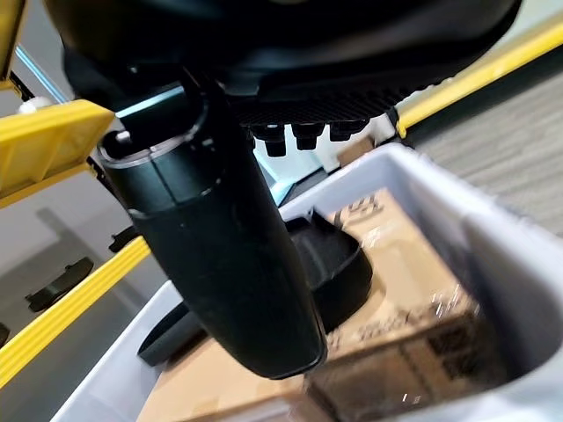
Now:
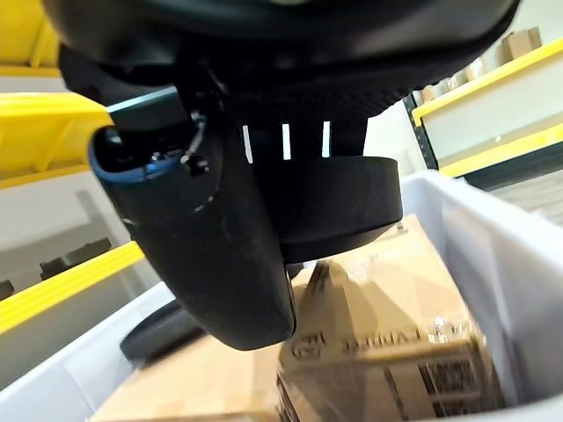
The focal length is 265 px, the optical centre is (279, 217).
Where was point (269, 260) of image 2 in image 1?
on the gripper
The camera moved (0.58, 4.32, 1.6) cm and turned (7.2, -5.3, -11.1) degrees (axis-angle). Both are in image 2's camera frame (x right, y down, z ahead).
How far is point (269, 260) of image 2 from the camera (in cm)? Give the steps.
In image 1: it moves with the camera, so can't triangulate
Estimated depth ≈ 7.4 cm
